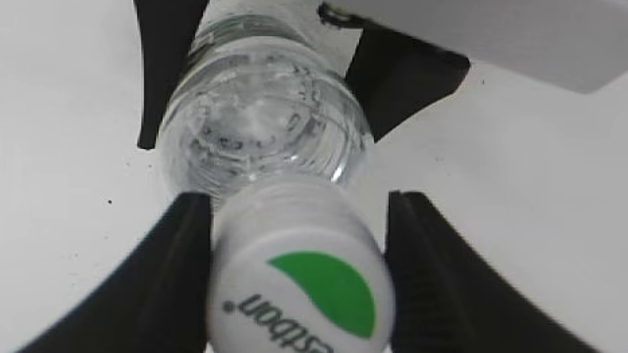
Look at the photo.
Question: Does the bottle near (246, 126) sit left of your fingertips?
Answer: Yes

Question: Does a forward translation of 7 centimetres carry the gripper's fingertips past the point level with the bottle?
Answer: Yes

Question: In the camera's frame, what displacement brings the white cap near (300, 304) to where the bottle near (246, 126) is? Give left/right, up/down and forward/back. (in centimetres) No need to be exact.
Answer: 1 centimetre left / 3 centimetres up / 6 centimetres forward

